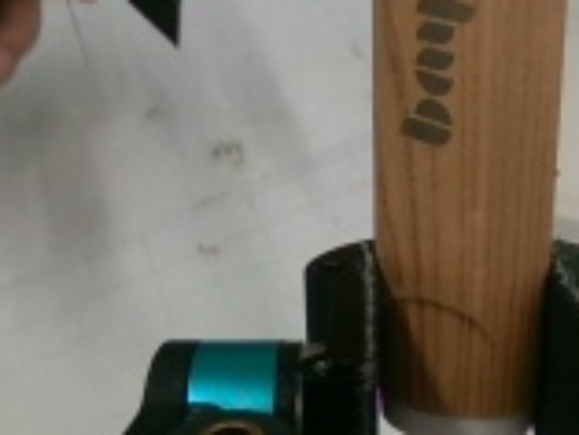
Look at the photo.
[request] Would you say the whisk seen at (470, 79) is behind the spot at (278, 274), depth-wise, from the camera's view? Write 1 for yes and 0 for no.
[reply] 0
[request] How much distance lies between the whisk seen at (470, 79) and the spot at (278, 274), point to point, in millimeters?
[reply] I get 228 mm.
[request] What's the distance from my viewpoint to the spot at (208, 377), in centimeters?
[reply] Maybe 8.4 cm.
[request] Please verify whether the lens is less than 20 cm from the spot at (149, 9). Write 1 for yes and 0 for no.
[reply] 0
